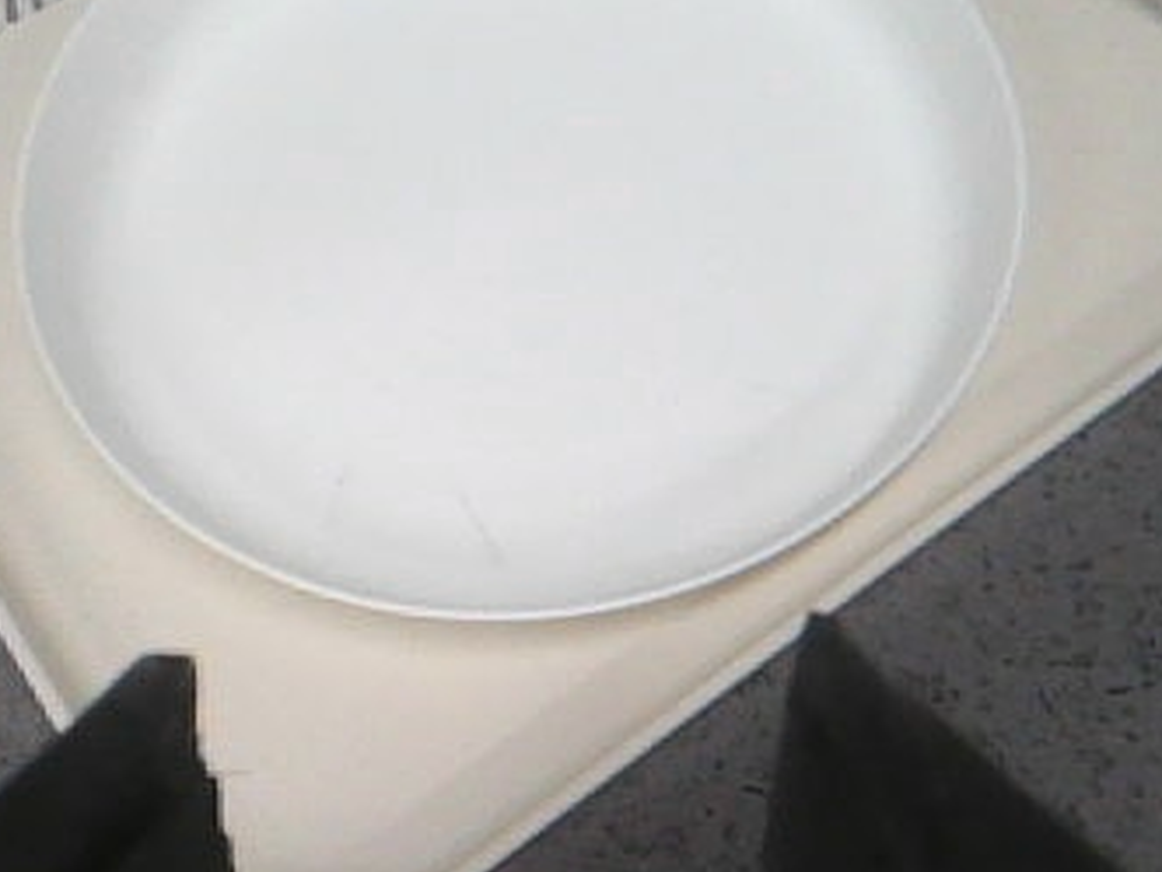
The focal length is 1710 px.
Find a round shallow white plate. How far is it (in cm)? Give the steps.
Position in the image: (523, 197)
Opposite edges: (22, 206), (1020, 206)
Size in pixels = 1020 - 22 = 998 px
Real size ≈ 18.2 cm
Depth = focal length · real size / size in pixels = 1710 · 18.2 / 998 = 31.2 cm
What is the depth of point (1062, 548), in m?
0.289
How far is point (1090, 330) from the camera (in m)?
0.309
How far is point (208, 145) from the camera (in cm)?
34.3
